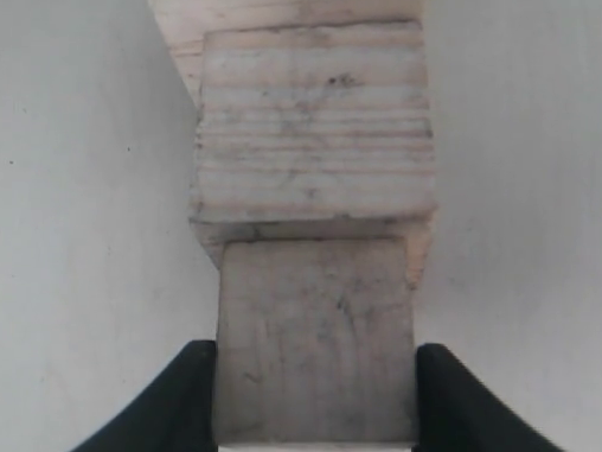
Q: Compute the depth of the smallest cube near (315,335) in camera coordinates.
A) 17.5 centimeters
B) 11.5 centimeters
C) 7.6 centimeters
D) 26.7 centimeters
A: B) 11.5 centimeters
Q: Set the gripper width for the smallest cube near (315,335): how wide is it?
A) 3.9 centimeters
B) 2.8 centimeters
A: A) 3.9 centimeters
